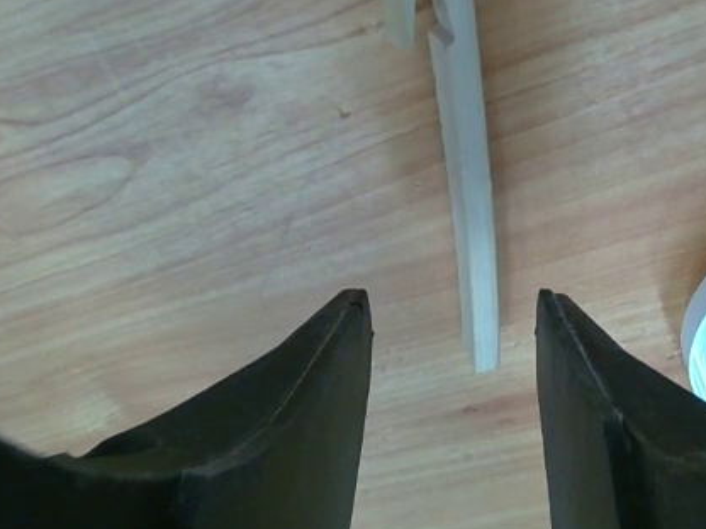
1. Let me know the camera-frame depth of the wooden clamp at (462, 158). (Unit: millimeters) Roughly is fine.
approximately 156 mm
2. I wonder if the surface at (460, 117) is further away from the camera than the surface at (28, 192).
nope
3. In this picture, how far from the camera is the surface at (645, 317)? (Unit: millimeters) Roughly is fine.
approximately 182 mm
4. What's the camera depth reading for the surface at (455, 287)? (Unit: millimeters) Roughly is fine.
approximately 185 mm
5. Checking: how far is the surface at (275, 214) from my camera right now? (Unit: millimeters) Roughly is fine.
approximately 178 mm
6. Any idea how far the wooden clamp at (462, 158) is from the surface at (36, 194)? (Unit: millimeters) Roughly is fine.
approximately 102 mm
